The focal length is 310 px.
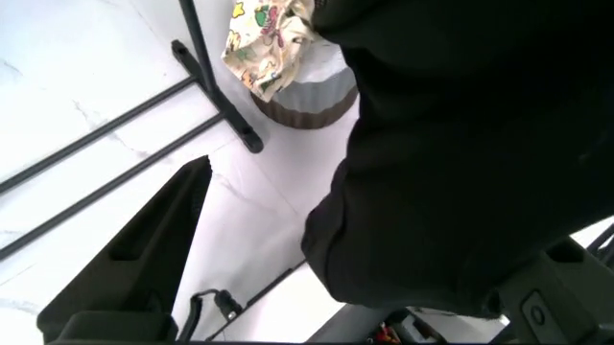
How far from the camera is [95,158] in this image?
0.761 meters

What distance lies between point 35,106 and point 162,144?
1.121 ft

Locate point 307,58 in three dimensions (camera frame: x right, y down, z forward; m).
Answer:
(0.002, -0.166, 0.448)

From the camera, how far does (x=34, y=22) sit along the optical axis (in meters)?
0.878

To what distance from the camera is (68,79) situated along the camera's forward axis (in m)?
0.830

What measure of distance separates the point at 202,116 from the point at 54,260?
46.7 centimetres

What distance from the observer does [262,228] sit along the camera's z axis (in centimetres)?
74.8

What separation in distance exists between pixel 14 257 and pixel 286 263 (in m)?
0.586

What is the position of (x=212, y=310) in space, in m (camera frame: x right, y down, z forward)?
(-0.200, 0.291, 0.666)

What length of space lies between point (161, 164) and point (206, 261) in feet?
0.881

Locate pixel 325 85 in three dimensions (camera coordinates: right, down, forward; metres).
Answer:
(0.038, -0.167, 0.588)

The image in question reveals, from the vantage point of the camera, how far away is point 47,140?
765mm

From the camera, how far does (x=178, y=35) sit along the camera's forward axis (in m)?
0.918

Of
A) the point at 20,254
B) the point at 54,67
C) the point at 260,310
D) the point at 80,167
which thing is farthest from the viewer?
the point at 54,67

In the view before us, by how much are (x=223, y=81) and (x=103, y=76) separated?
323mm

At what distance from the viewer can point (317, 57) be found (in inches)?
17.88

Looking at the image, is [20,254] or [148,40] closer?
[20,254]

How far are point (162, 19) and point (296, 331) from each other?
0.945 metres

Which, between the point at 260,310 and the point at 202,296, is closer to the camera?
the point at 260,310

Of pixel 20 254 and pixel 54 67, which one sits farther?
pixel 54 67

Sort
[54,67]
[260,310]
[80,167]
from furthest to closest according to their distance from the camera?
[54,67], [80,167], [260,310]

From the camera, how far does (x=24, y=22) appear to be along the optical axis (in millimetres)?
874

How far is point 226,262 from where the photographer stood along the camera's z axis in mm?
711
